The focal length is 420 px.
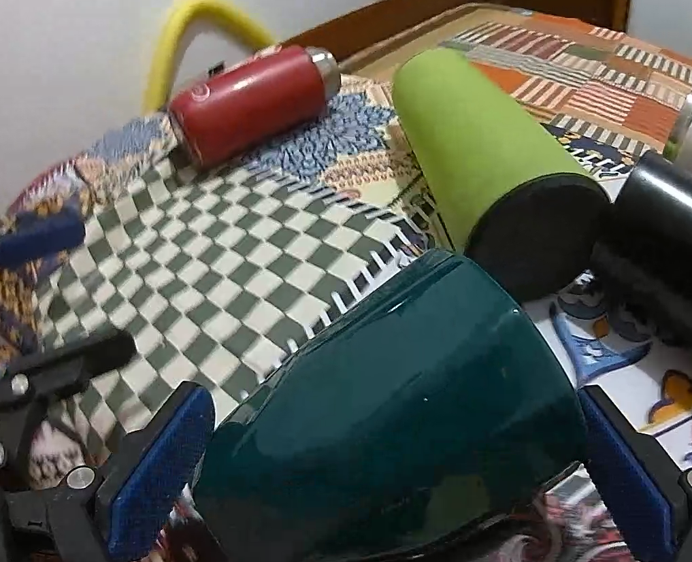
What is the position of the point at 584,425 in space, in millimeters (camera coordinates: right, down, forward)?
(56, 35, 84)

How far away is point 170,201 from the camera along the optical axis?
0.269 meters

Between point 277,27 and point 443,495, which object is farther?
point 277,27

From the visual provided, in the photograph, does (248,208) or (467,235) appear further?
(248,208)

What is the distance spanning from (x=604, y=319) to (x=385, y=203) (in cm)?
12.9

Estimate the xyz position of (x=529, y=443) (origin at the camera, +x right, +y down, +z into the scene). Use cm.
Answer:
(4.0, 3.6, 8.2)

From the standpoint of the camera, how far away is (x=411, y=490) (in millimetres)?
83

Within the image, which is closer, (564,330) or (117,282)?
(564,330)

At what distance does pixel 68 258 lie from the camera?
0.221 m

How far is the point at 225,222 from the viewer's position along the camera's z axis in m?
0.242

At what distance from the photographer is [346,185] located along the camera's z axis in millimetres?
246

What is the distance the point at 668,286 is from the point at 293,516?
0.474 ft

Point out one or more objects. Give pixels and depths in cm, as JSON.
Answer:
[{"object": "dark teal cup", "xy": [395, 422], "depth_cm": 8.1}]

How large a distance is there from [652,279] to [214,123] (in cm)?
25.8

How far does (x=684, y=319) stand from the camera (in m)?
0.120

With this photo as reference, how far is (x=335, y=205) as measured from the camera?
234 mm

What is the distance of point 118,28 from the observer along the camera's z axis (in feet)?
2.966

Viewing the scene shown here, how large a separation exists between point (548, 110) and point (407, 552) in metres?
0.706
